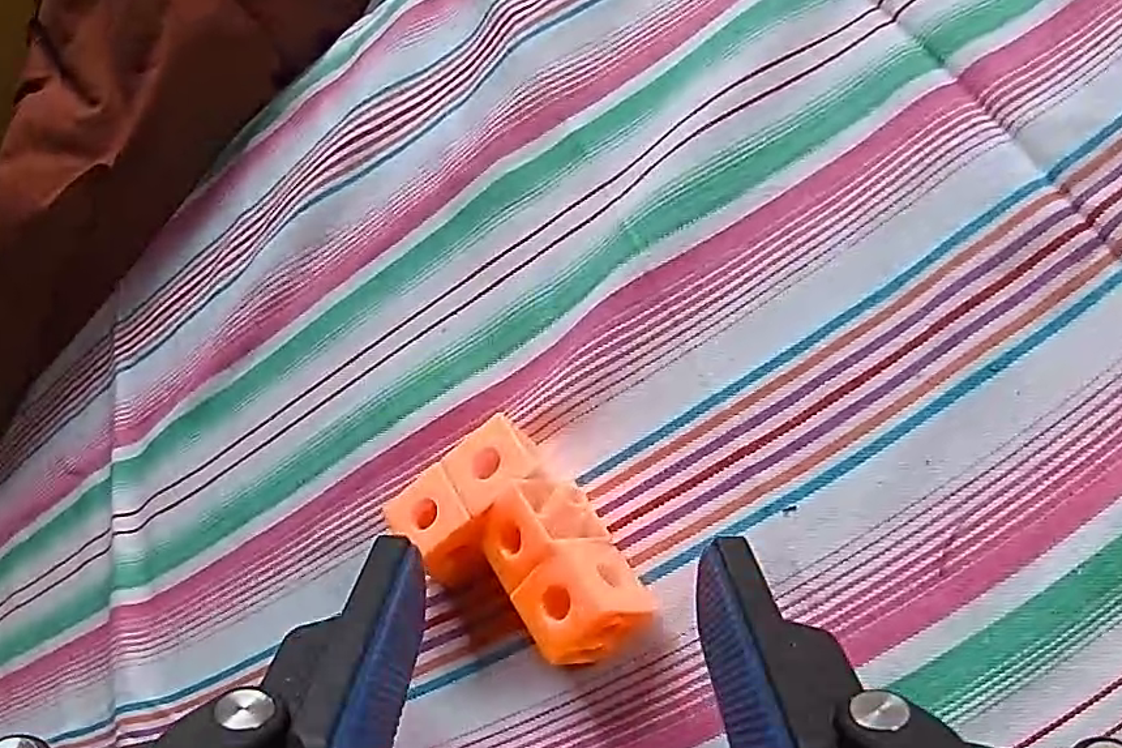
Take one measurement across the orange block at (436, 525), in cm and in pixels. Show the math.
Actual size: about 2.7 cm
Opposite edges: (408, 487), (474, 575)
Size in pixels = sqrt((474 - 408)^2 + (575 - 487)^2) = 110 px
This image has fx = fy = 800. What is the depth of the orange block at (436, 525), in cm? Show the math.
Distance from the camera = focal length * actual size / size in pixels = 800 * 2.7 / 110 = 19.6 cm
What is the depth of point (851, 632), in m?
0.146
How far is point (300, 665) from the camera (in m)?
0.086
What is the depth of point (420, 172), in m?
0.268
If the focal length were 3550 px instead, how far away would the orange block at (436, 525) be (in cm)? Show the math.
Distance from the camera = focal length * actual size / size in pixels = 3550 * 2.7 / 110 = 87.1 cm
